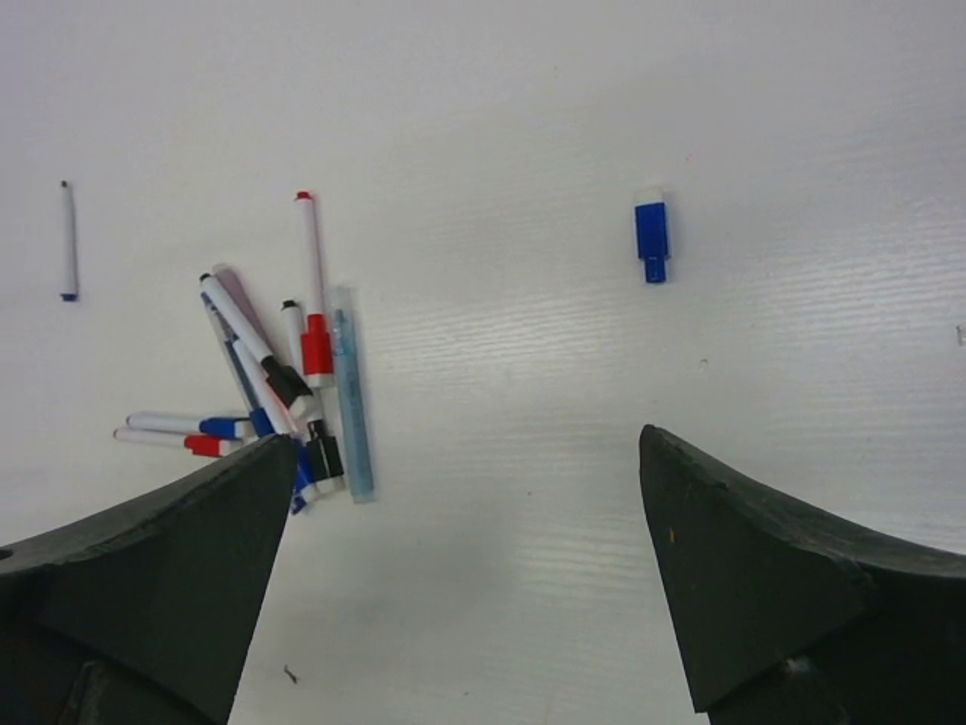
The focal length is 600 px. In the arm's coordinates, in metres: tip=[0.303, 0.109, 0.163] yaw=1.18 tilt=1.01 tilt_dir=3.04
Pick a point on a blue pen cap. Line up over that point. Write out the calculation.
Blue pen cap: at (649, 210)
Where the gripper would land: (601, 427)
Error right in the image ≈ 0.028 m
Error up in the image ≈ 0.092 m
Image right, in the arm's axes = (cos(yaw), sin(yaw)) = (cos(1.18), sin(1.18)) = (0.381, 0.925)
Image up, in the arm's axes = (-sin(yaw), cos(yaw)) = (-0.925, 0.381)
Move = error right × image right + error up × image up = 0.028 × (0.381, 0.925) + 0.092 × (-0.925, 0.381) = (-0.074, 0.061) m
New position = tip + move = (0.303, 0.109) + (-0.074, 0.061) = (0.229, 0.170) m
Length of the move = √((-0.074)² + 0.061²) = 0.096 m
Already lined up (within 0.02 m)? 0.096 ≥ 0.02, so no
